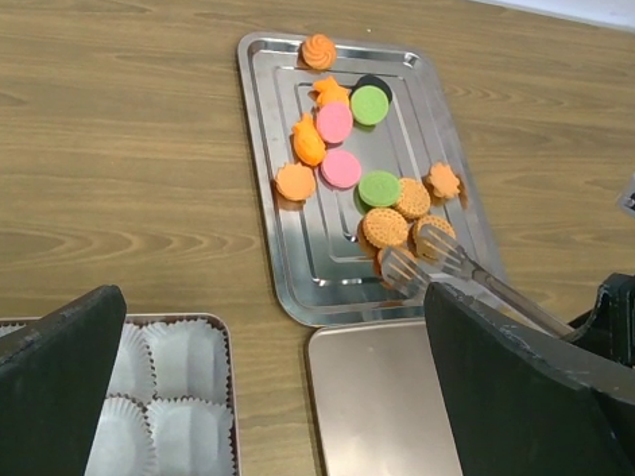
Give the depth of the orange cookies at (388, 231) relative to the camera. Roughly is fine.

53 centimetres

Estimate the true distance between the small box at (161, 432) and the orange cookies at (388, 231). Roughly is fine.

29 centimetres

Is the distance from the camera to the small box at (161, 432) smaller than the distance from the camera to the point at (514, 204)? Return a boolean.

true

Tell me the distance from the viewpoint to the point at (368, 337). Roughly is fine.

49 centimetres

